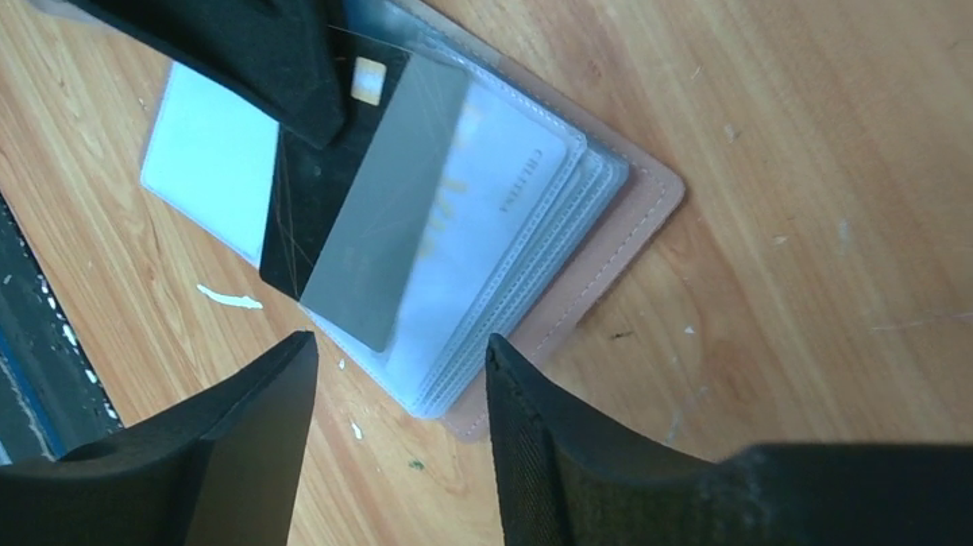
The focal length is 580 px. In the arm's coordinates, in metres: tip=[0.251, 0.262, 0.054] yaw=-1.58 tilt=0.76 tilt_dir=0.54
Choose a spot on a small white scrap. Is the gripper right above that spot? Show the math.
Small white scrap: at (243, 302)
Where the gripper would land: (422, 327)
Gap right in the picture ≈ -0.087 m
Gap up in the picture ≈ -0.011 m, after correcting for the viewing angle (in raw pixels, the point is above the landing spot)
Picture right, in the arm's axes = (cos(yaw), sin(yaw)) = (cos(-1.58), sin(-1.58)) = (-0.009, -1.000)
Picture up, in the arm's axes = (-sin(yaw), cos(yaw)) = (1.000, -0.009)
Move = gap right × picture right + gap up × picture up = -0.087 × (-0.009, -1.000) + (-0.011) × (1.000, -0.009) = (-0.010, 0.087) m
Target = tip + move = (0.251, 0.262) + (-0.010, 0.087) = (0.241, 0.349) m
Distance to move = √((-0.010)² + 0.087²) = 0.088 m
Lined up (within 0.02 m)? 0.088 ≥ 0.02, so no
